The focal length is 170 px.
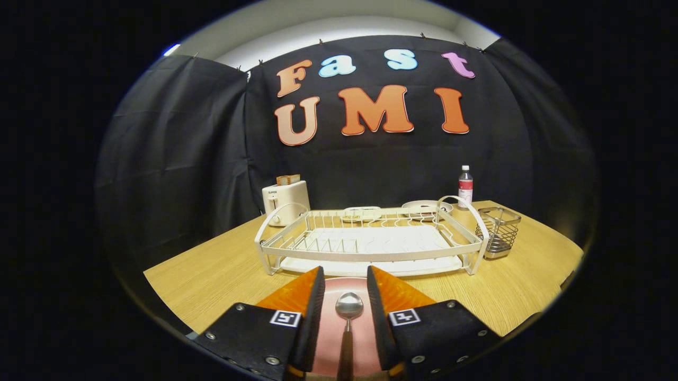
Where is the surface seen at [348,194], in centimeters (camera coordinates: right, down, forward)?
(3.0, -1.7, 87.7)

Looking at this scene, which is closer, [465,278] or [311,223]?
[465,278]

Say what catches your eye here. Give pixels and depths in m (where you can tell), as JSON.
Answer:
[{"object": "wire basket", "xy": [498, 230]}, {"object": "white toaster", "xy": [285, 201]}, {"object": "white dish rack", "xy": [371, 241], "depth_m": 0.427}, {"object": "wooden table", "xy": [212, 275], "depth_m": 0.264}, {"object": "small bottle", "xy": [465, 186], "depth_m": 0.556}, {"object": "pink plate", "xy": [365, 333]}]

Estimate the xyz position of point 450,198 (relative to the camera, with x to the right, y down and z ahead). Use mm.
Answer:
(531, 5, 739)

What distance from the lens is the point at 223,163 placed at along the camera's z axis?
80.9cm

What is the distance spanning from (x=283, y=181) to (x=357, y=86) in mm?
682

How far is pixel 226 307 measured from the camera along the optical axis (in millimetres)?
175

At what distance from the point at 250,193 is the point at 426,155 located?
102.0 cm

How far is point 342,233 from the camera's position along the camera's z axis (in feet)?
1.629

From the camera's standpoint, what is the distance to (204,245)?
0.427 metres

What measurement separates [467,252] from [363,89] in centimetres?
91.3

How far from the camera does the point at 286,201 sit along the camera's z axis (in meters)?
0.576

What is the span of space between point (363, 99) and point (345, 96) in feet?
0.333

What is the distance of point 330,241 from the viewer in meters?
0.445

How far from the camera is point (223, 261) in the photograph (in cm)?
33.5

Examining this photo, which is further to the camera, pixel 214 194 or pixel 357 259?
pixel 214 194

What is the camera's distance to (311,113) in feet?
2.700

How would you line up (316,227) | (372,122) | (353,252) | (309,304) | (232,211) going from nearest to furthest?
(309,304), (353,252), (316,227), (372,122), (232,211)
